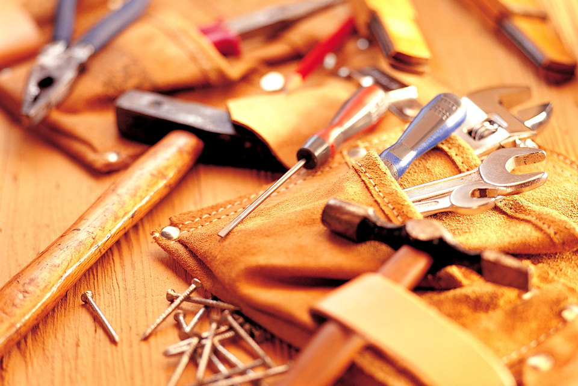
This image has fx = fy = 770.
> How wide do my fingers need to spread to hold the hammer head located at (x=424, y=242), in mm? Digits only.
24
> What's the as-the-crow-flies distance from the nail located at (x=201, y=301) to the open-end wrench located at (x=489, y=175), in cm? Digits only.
17.1
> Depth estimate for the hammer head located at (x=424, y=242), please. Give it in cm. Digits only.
37.1
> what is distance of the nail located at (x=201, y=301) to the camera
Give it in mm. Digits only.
418
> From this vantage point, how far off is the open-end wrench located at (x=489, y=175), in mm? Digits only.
420
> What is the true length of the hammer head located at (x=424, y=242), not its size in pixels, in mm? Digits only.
105
